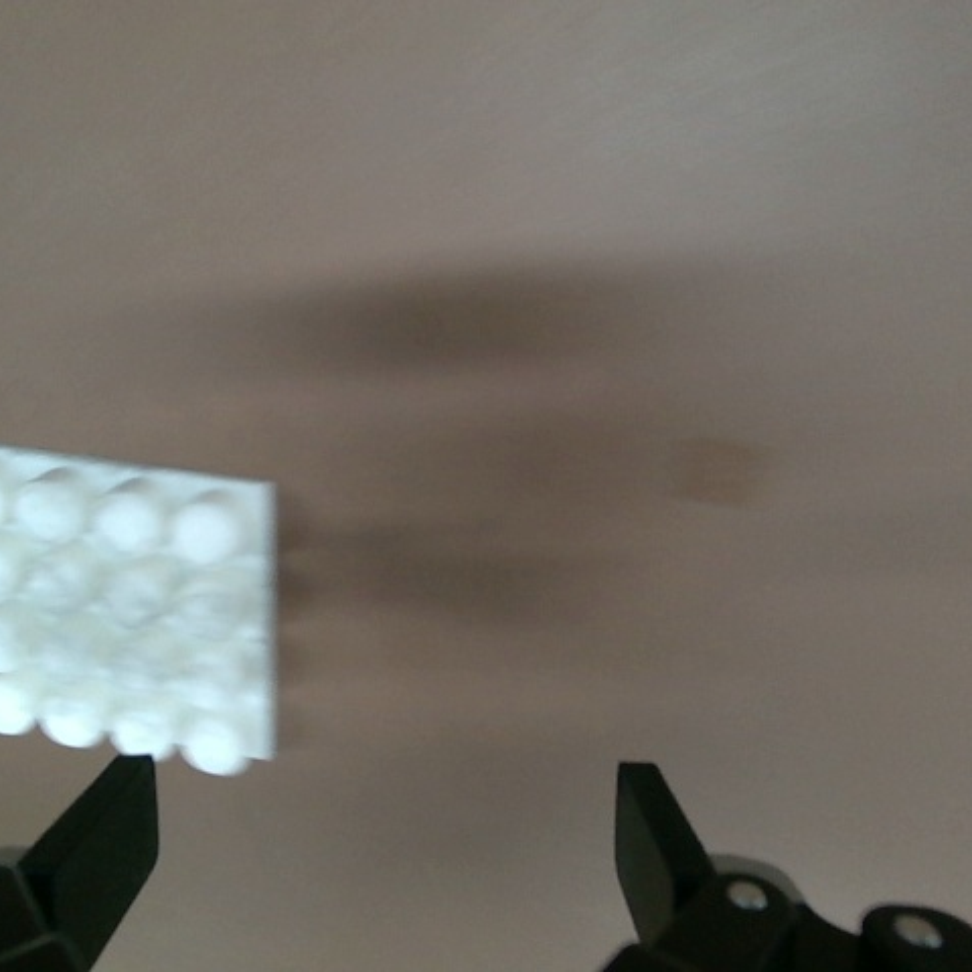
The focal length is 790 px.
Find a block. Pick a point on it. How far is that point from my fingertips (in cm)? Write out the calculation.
Where the fingertips would meet: at (392, 774), depth ≈ 16.4 cm
Block: at (122, 582), depth ≈ 29.0 cm
Forward = object depth − fingertip depth = 29.0 − 16.4 = 12.6 cm
Right of the fingertips ≈ -10.9 cm
Down from the fingertips ≈ -2.5 cm
Distance = √(forward² + right² + down²) = √(12.6² + (-10.9)² + (-2.5)²) = 16.8 cm
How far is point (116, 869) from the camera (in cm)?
13.2
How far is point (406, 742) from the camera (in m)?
0.328
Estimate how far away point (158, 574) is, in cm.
28.8
